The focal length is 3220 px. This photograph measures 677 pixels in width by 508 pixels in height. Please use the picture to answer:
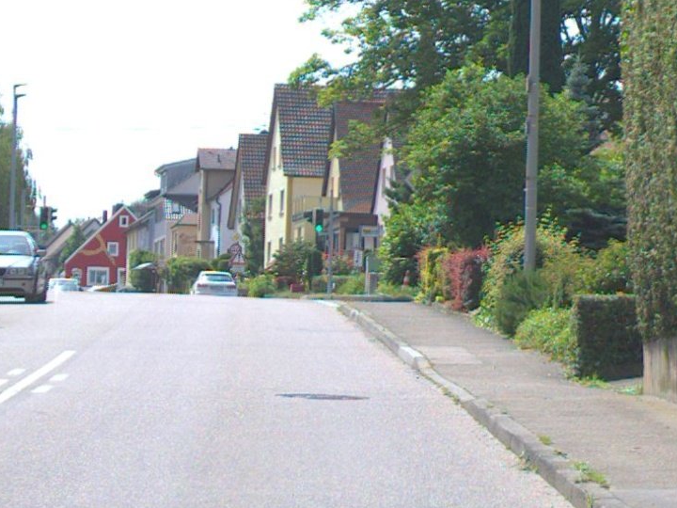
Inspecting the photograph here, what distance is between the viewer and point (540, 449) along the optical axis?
21285 mm

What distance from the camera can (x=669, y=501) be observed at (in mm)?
16111

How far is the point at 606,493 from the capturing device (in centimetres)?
1713

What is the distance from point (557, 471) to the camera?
1935 centimetres

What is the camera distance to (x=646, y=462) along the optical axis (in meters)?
18.7
